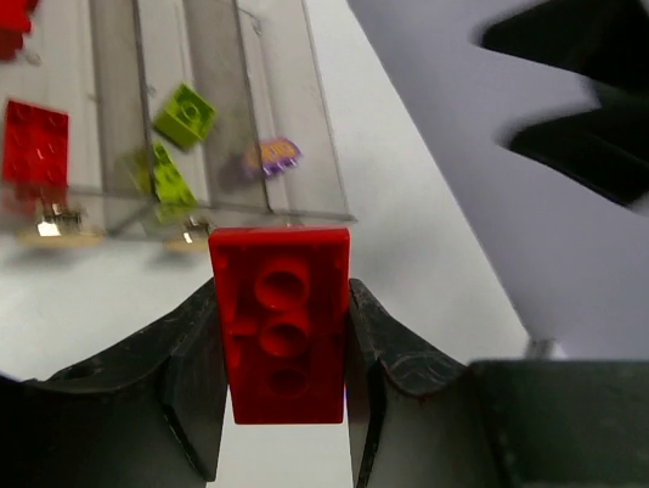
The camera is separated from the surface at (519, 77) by 57.3 cm.
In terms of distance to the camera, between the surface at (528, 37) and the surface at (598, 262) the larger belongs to the surface at (598, 262).
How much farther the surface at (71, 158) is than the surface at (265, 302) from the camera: 16.8 cm.
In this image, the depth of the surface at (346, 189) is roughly 47.0 cm.
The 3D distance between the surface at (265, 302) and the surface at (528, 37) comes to 25.3 cm.
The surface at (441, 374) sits 7.5 cm from the camera.
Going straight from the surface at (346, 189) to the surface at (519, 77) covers 27.7 cm.
